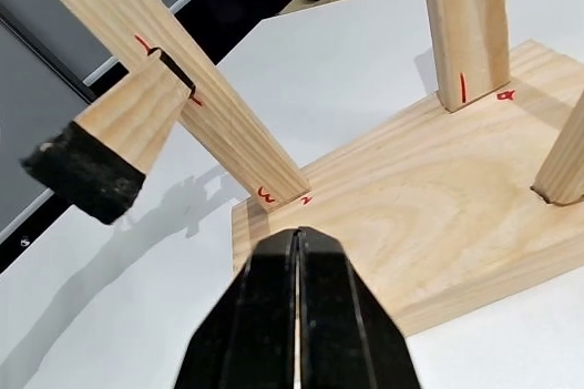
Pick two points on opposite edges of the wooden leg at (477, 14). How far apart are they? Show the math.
Actual size: about 3.9 cm
Edges: (430, 21), (504, 11)
Size in pixels = sqrt((504 - 430)^2 + (21 - 11)^2) = 75 px
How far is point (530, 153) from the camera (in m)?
0.17
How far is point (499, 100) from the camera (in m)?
0.20
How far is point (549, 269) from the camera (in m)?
0.15
